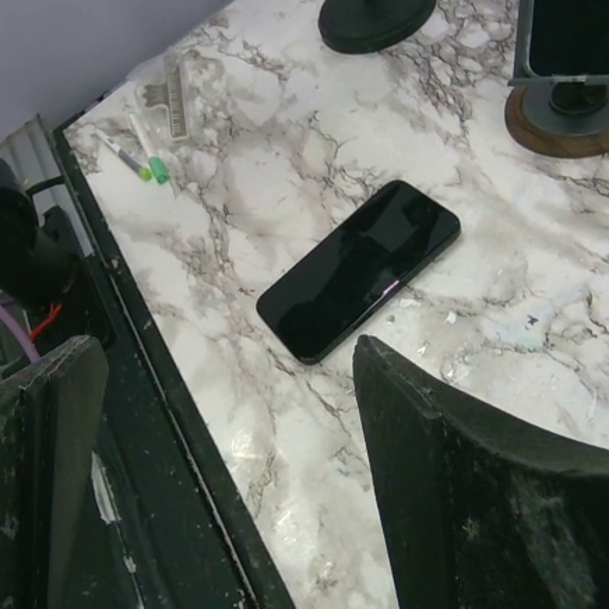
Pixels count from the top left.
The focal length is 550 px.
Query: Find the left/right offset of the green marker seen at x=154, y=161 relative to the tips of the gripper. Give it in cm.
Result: 8.4 cm left, more or less.
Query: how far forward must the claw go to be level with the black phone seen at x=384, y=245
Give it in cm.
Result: 18.6 cm.
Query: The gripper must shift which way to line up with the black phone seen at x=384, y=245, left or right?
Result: My answer: right.
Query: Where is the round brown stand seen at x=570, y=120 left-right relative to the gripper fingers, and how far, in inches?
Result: Just about 9.1 in right.
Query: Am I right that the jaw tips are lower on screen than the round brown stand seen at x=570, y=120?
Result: Yes.
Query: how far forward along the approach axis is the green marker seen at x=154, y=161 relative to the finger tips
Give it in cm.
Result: That'd be 35.5 cm.
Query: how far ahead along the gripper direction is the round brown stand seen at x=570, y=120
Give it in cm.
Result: Looks like 24.1 cm.
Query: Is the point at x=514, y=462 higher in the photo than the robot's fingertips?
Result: No.
